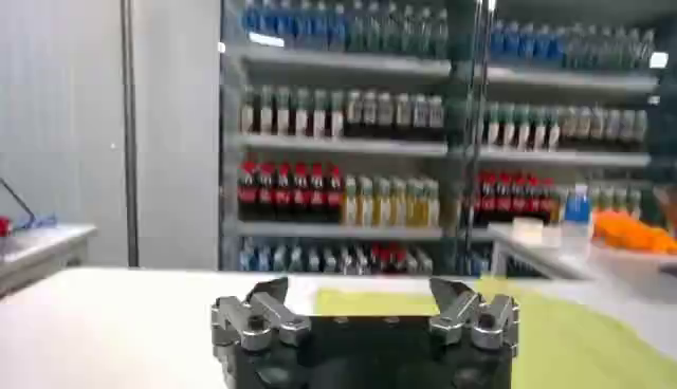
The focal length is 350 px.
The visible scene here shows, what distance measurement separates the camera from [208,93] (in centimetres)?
189.4

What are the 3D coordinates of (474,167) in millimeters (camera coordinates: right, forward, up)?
(535, 1385, 125)

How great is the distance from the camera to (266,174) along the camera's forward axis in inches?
56.91

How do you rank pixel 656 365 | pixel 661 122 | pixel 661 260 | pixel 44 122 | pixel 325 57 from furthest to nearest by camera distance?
pixel 44 122 > pixel 661 122 > pixel 325 57 > pixel 661 260 > pixel 656 365

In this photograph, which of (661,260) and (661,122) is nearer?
(661,260)

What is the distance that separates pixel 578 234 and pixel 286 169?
1.062 meters

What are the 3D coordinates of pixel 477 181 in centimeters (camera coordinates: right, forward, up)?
(55.4, 140.1, 7.2)

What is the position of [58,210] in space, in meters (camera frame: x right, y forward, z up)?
(-1.537, 1.893, -0.065)

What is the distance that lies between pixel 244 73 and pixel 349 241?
914 mm

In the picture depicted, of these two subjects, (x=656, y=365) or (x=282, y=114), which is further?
(x=282, y=114)

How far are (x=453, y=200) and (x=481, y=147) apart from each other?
0.947 feet

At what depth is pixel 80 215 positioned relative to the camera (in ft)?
6.260

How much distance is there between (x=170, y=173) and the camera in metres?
1.932

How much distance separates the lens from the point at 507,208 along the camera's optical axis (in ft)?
5.085

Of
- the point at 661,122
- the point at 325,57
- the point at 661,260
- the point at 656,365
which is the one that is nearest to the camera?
the point at 656,365

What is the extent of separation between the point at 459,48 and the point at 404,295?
44.89 inches

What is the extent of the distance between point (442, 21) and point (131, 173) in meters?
1.745

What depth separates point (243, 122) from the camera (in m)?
1.412

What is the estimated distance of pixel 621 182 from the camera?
1.724 metres

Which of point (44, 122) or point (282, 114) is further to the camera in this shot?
point (44, 122)

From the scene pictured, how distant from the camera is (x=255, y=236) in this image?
5.444 ft

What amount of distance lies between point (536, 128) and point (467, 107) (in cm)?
42.5

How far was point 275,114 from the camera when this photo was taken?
4.671 feet
